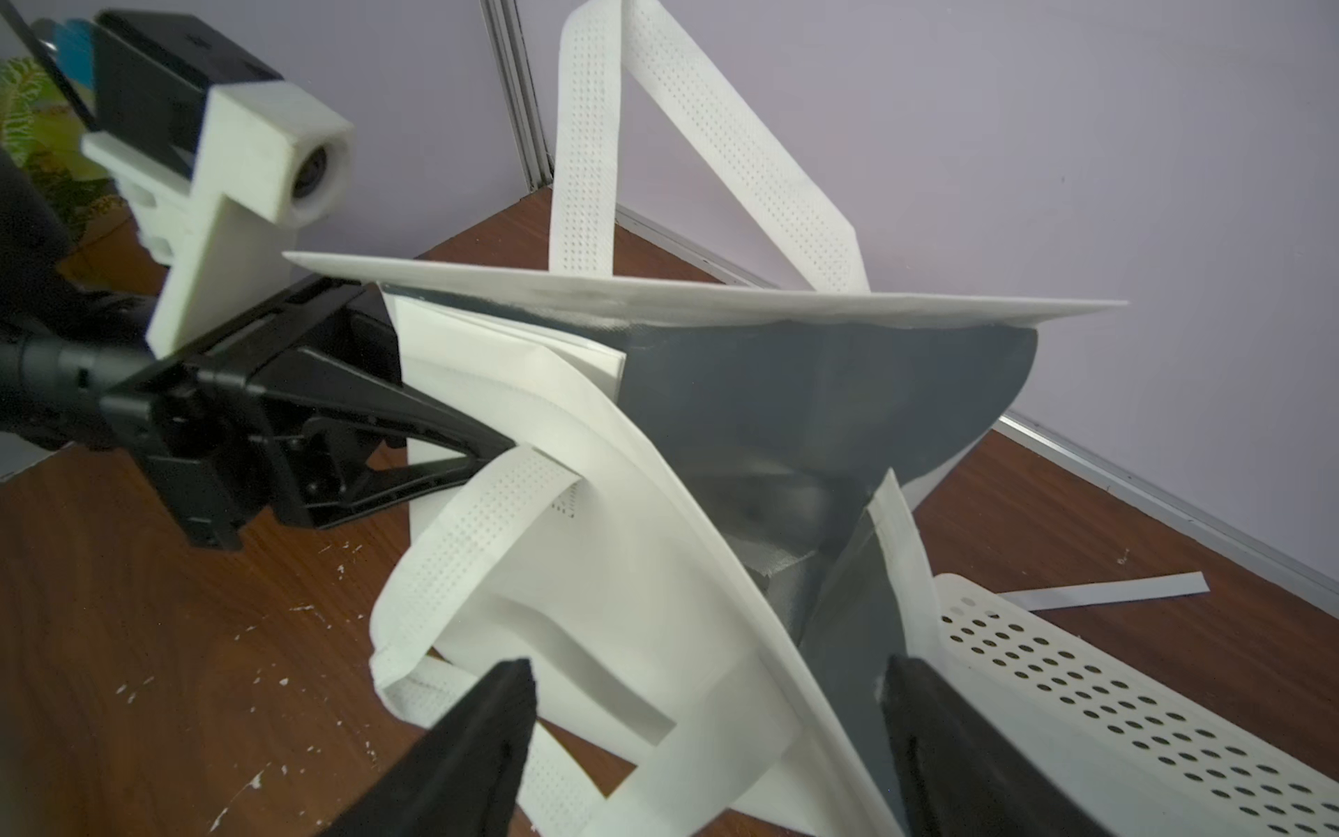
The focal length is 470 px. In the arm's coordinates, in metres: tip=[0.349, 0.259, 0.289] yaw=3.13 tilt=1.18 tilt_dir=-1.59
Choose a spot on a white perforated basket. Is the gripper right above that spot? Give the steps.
White perforated basket: pixel (1151, 727)
Spot straight below the gripper: (681, 808)
Gap right in the image ~ 0.293 m
Gap up in the image ~ 0.036 m
Image right, in the arm's axes = (cos(yaw), sin(yaw)) = (cos(3.13), sin(3.13)) = (-1.000, 0.012)
Image up, in the arm's axes = (-sin(yaw), cos(yaw)) = (-0.012, -1.000)
Move = gap right * image right + gap up * image up = 0.293 * (-1.000, 0.012) + 0.036 * (-0.012, -1.000) = (-0.293, -0.032) m
Target = tip + move = (0.349, 0.259) + (-0.293, -0.032) = (0.056, 0.227) m
Distance to move = sqrt((-0.293)**2 + (-0.032)**2) = 0.295 m
Lined up (within 0.02 m)? 0.295 >= 0.02, so no
